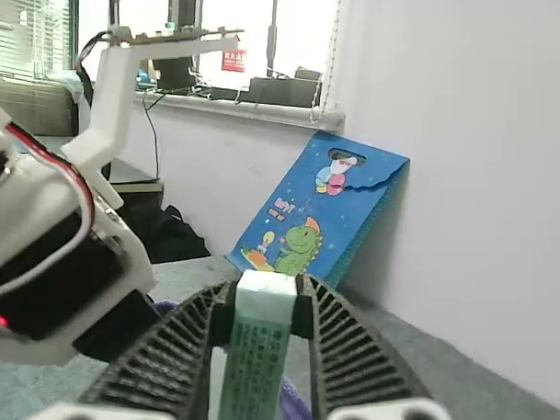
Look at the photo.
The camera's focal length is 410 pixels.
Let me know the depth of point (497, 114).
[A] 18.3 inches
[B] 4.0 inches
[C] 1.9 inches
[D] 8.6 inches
A
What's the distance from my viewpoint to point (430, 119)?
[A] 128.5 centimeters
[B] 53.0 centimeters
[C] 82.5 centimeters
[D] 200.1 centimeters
B
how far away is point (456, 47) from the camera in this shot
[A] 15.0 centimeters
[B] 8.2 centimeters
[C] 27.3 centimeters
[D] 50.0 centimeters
D
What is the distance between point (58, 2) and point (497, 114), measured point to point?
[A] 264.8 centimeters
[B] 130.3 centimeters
A
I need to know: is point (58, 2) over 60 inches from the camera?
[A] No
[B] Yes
B
